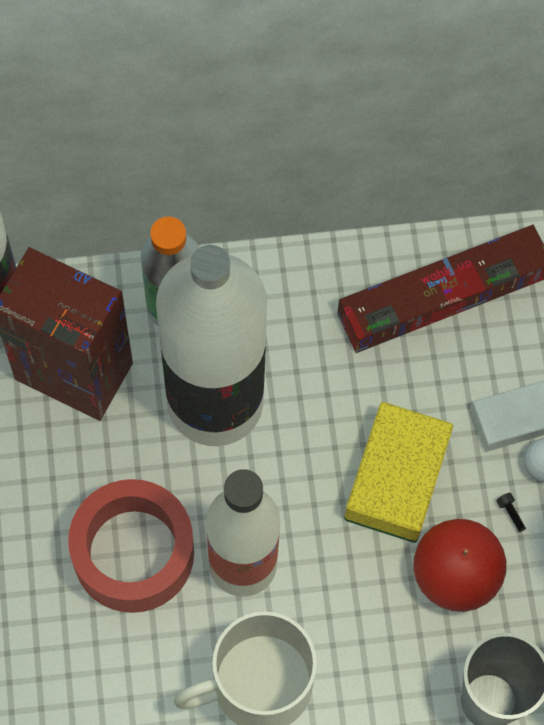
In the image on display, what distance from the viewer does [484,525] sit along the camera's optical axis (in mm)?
1637

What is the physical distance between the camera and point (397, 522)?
62.78 inches

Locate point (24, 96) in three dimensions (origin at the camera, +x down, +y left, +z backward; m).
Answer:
(-0.261, 0.243, -1.808)

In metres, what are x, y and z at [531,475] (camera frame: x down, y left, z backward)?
(0.100, -0.230, -1.633)

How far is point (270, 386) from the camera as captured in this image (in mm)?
1680

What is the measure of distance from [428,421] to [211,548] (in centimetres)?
24.1

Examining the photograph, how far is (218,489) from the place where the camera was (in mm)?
1644

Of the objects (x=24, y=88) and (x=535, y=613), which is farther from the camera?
(x=24, y=88)

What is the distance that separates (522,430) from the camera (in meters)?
1.645

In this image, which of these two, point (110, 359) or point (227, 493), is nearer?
point (227, 493)

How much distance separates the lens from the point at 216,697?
5.100 ft

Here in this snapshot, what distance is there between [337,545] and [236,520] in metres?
0.213

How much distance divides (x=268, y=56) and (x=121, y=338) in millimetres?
361

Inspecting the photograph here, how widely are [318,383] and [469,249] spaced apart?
0.609ft

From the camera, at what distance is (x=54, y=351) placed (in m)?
1.538

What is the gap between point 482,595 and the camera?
61.32 inches

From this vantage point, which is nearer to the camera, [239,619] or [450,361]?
[239,619]
